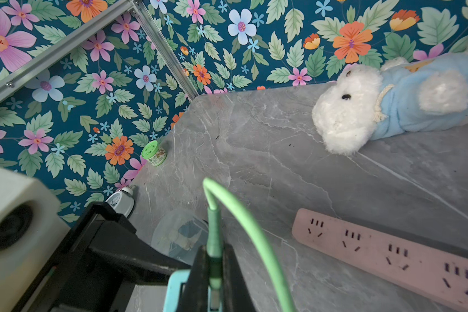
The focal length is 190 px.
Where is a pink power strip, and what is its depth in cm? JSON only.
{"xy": [424, 269], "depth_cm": 19.1}
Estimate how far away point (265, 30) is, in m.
0.478
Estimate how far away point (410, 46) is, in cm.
34.9
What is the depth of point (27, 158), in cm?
52.3
